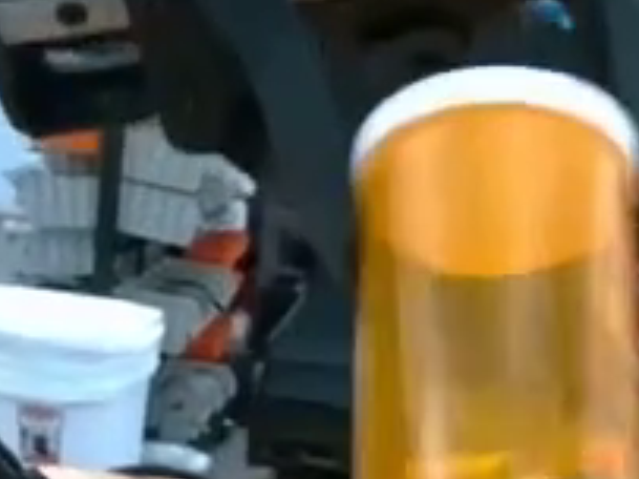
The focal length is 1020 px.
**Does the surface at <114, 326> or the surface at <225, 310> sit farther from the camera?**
The surface at <225, 310>

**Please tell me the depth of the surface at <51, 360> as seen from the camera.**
Roughly 2.28 m

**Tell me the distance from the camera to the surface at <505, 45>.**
Roughly 0.23 m

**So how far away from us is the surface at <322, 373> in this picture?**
Roughly 0.55 m

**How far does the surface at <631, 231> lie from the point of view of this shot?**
Roughly 0.15 m

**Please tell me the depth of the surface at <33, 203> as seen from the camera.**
Roughly 2.72 m

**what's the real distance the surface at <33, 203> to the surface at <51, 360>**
Roughly 0.58 m

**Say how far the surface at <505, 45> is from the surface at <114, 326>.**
Roughly 2.15 m

